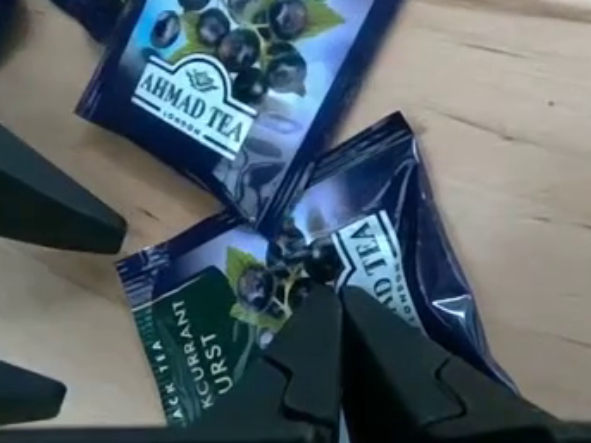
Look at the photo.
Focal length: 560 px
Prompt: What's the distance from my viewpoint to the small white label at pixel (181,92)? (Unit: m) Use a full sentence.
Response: The distance between the lens and the small white label at pixel (181,92) is 0.109 m.

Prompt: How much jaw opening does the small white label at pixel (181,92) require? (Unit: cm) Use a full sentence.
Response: Edge to edge, the small white label at pixel (181,92) spans 1.5 cm.

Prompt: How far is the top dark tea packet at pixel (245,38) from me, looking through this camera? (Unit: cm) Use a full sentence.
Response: The depth of the top dark tea packet at pixel (245,38) is 10.4 cm.

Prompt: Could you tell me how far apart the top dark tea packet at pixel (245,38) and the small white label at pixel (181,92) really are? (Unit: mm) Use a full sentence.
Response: As the crow flies, the top dark tea packet at pixel (245,38) to the small white label at pixel (181,92) is 16 mm.

